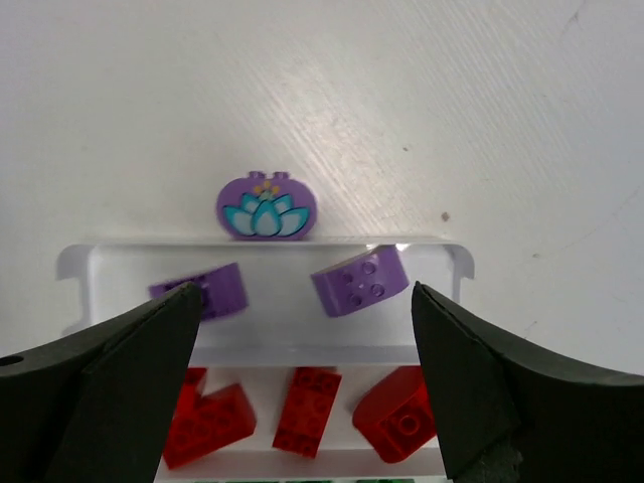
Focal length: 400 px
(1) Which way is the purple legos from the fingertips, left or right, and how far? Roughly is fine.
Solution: Right by 3 cm.
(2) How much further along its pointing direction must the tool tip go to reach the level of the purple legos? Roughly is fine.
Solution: 6 cm.
